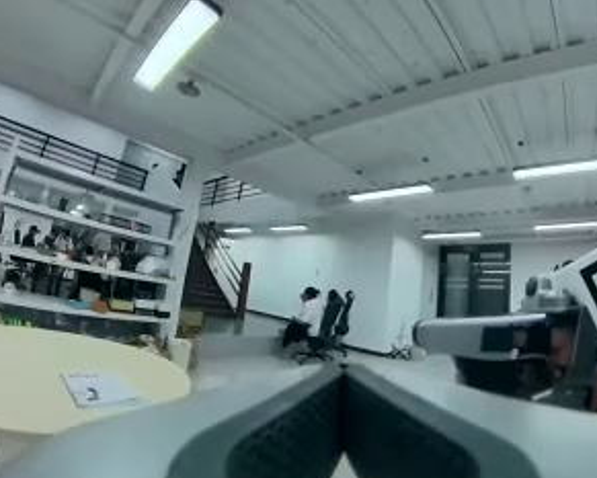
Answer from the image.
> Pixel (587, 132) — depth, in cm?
Looks like 222.3 centimetres.
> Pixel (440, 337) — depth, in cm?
Looks like 21.2 centimetres.
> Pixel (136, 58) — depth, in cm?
Looks like 250.3 centimetres.
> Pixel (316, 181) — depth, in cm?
Looks like 501.4 centimetres.
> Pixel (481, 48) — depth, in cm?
Looks like 174.0 centimetres.
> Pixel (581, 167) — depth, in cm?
Looks like 218.8 centimetres.
